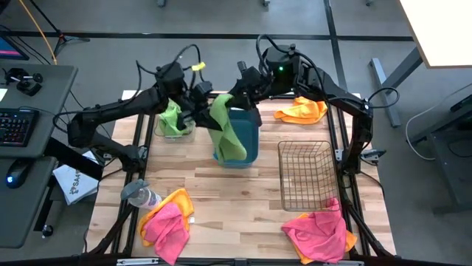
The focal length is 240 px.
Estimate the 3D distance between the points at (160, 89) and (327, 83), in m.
0.449
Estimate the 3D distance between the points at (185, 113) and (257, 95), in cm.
19.0
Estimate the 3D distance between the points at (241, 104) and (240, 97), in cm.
3.6
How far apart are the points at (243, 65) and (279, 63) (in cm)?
13.2
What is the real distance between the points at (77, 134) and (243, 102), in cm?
48.6
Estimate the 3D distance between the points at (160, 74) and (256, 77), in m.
0.257
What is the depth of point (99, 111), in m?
0.651
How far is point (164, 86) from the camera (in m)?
0.649
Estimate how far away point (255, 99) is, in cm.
60.4
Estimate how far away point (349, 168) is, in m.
0.915
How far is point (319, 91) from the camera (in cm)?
56.8
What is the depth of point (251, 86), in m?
0.542
